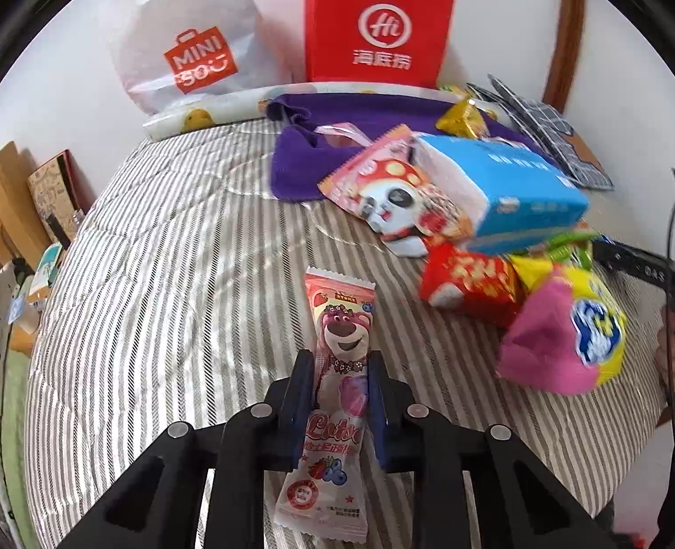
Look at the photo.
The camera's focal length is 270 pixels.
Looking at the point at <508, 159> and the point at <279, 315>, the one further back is the point at <508, 159>.
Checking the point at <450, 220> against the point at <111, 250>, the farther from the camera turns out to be the point at <111, 250>.
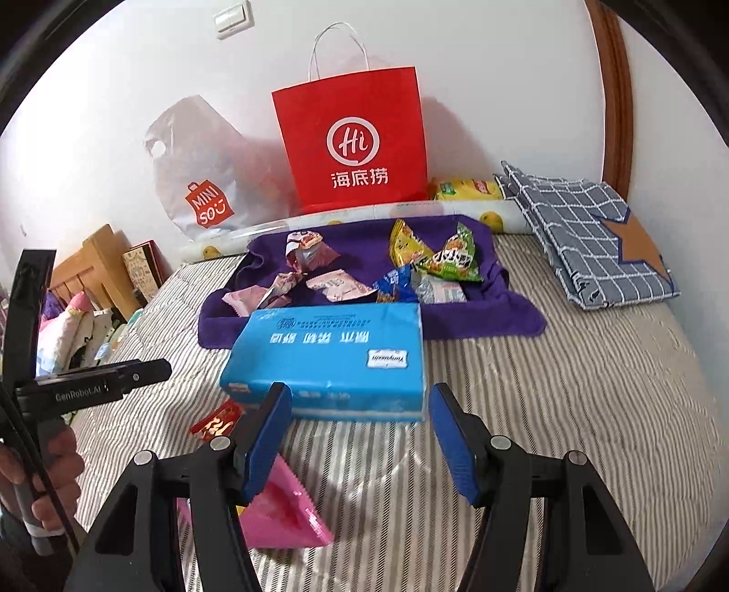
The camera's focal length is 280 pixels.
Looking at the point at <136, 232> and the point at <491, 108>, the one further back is the point at <136, 232>.
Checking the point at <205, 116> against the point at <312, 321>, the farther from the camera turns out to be the point at <205, 116>.
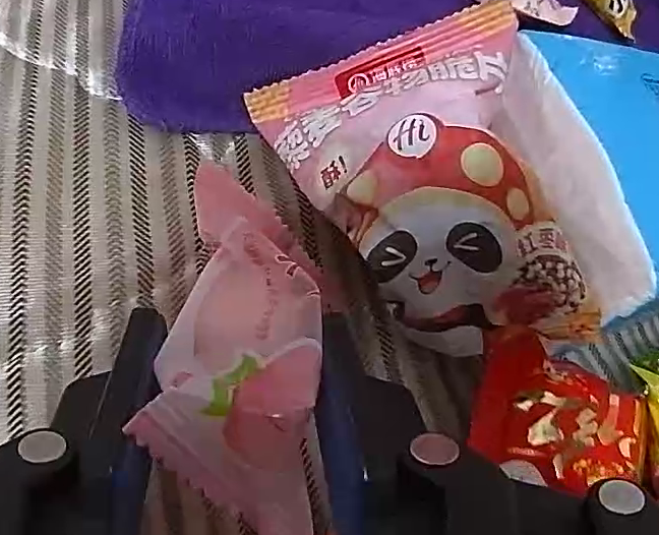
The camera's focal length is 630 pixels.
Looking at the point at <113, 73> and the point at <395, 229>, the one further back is the point at <113, 73>.
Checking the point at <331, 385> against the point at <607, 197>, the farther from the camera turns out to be the point at <607, 197>.
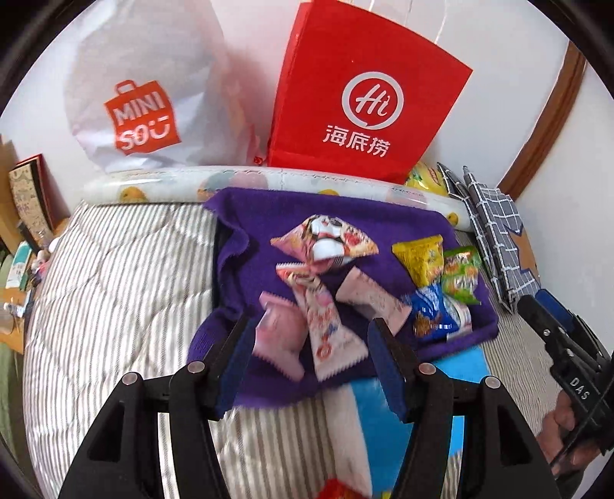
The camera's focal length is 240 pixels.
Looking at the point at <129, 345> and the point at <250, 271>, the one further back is the point at <250, 271>.
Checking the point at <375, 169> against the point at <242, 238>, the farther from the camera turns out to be the point at <375, 169>.
